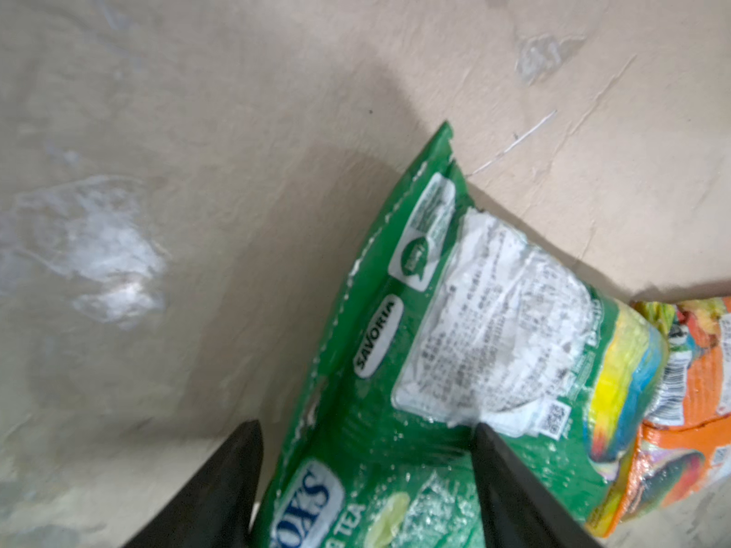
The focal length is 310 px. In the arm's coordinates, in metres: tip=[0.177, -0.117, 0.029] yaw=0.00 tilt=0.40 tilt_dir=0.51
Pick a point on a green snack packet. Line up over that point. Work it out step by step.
Green snack packet: pixel (489, 304)
Going straight down, the gripper lands at: (362, 442)
Offset right in the image ≈ 0.037 m
Offset up in the image ≈ 0.040 m
Image right, in the arm's axes = (cos(yaw), sin(yaw)) = (cos(0.00), sin(0.00)) = (1.000, 0.000)
Image up, in the arm's axes = (-sin(yaw), cos(yaw)) = (0.000, 1.000)
Move = offset right × image right + offset up × image up = 0.037 × (1.000, 0.000) + 0.040 × (0.000, 1.000) = (0.037, 0.040) m
Goal = tip + move = (0.177, -0.117) + (0.037, 0.040) = (0.214, -0.077) m
Length of the move = √(0.037² + 0.040²) = 0.054 m
Lined up before moving (within 0.02 m)? 0.054 ≥ 0.02, so no
